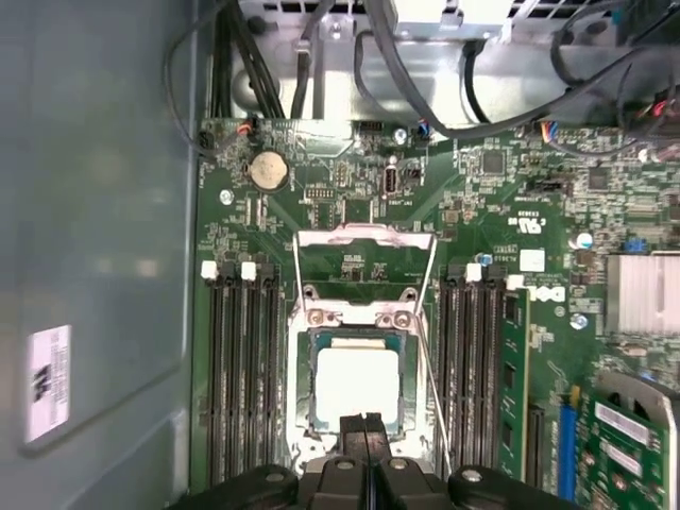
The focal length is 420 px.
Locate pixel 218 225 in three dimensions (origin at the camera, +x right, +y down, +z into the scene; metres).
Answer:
(-0.066, -0.018, 0.232)

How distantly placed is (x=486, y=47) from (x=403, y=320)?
0.547 ft

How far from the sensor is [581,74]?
245mm

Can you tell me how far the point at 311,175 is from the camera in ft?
0.76

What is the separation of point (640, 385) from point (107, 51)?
0.805 feet

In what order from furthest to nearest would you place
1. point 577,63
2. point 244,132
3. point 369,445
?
point 577,63, point 244,132, point 369,445

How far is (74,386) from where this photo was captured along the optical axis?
0.13 m

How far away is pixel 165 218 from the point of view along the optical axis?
0.648 feet

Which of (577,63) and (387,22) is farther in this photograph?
(577,63)

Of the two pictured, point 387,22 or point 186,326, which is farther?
point 186,326

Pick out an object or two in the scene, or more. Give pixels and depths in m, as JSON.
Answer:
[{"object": "cpu", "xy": [358, 386], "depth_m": 0.221}]

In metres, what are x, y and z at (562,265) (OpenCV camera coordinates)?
(0.123, 0.003, 0.229)

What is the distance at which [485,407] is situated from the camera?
22.7 cm

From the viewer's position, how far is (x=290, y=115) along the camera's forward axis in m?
0.25

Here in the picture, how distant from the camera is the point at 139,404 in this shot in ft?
0.58

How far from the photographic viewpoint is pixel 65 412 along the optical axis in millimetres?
129

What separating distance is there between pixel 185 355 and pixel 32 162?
0.14 m

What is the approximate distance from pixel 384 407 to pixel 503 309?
81 mm
